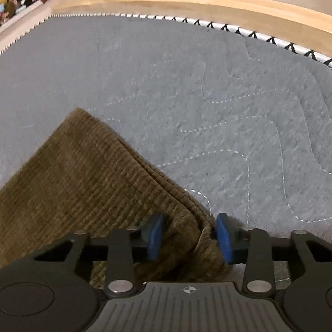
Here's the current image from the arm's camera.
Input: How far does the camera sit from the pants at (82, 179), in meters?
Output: about 0.226 m
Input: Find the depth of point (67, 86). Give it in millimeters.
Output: about 377 mm
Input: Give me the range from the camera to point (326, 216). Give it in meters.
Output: about 0.144 m
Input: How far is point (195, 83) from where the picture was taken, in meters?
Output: about 0.275 m
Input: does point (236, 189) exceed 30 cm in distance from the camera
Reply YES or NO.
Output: NO
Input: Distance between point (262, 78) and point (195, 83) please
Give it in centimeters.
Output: about 8.2 cm
